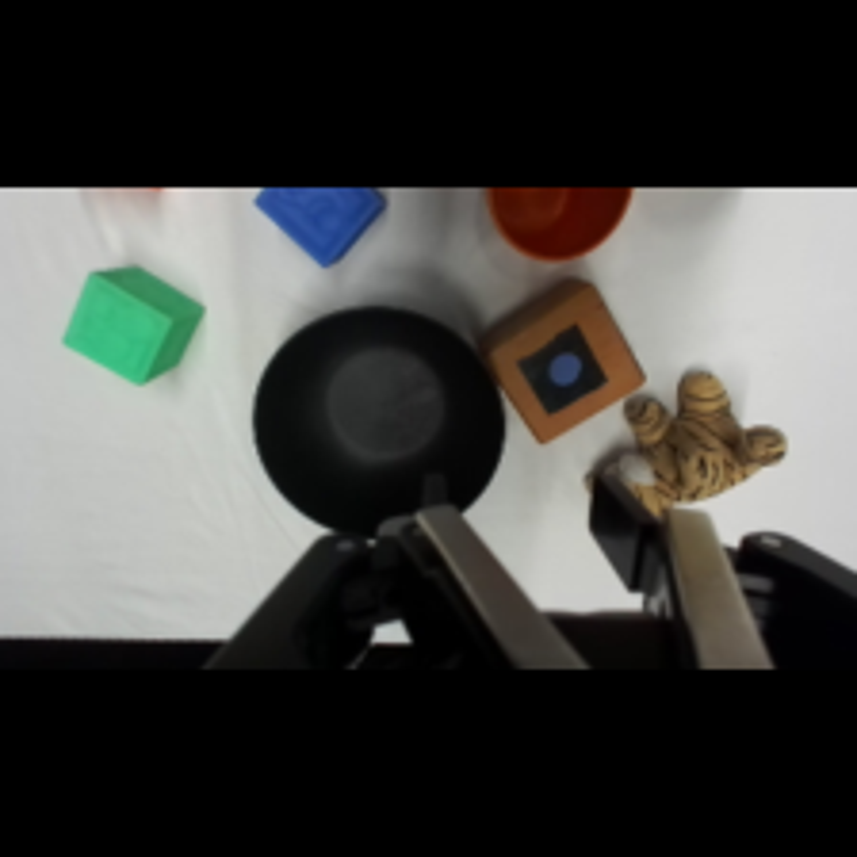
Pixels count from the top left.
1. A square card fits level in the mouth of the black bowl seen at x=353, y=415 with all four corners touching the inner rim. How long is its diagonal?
~0.165 m.
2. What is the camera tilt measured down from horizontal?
~70°.
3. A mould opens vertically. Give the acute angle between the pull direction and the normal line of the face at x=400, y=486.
~45°.
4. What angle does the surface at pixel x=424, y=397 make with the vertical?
~90°.
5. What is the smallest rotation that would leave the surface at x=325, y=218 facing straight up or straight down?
~4°.
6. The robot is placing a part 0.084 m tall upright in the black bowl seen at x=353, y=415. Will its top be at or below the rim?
No.
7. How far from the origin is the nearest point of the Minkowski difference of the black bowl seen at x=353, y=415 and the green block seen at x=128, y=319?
~0.066 m.
